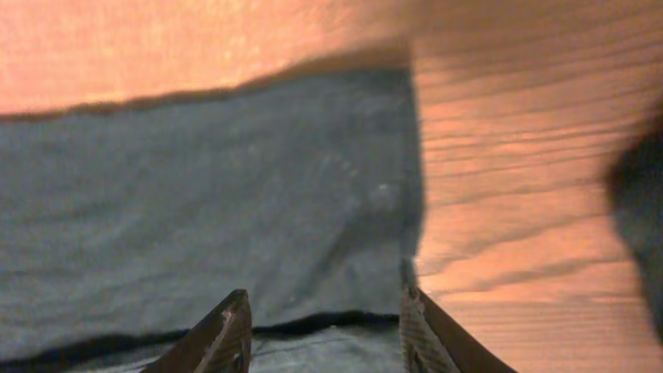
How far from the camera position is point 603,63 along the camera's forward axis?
0.549 ft

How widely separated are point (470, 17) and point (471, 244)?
114mm

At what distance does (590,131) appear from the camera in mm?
174

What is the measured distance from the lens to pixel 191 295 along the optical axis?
221 mm

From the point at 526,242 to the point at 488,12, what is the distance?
0.116 metres

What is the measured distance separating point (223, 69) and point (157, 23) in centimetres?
4.4

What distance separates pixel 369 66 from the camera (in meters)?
0.180

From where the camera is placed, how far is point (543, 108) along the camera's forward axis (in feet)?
0.572

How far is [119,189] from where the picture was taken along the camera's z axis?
212 millimetres

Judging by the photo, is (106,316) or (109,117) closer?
(109,117)

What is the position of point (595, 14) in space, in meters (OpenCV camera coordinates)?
(0.119, -0.077, 0.163)

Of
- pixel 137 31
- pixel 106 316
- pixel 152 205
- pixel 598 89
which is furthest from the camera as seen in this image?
pixel 106 316

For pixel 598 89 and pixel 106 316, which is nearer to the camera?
pixel 598 89

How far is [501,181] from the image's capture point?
18.4 centimetres

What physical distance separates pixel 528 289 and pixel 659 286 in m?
0.059

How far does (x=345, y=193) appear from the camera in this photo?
19.5cm

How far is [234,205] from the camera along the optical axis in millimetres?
205

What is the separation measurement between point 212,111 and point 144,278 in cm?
11.5

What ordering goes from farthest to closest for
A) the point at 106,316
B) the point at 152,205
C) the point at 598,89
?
the point at 106,316 > the point at 152,205 > the point at 598,89

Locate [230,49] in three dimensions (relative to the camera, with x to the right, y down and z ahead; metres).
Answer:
(-0.053, -0.072, 0.187)

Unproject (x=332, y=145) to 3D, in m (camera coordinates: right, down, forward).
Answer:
(0.000, -0.021, 0.190)

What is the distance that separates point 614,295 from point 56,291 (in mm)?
334
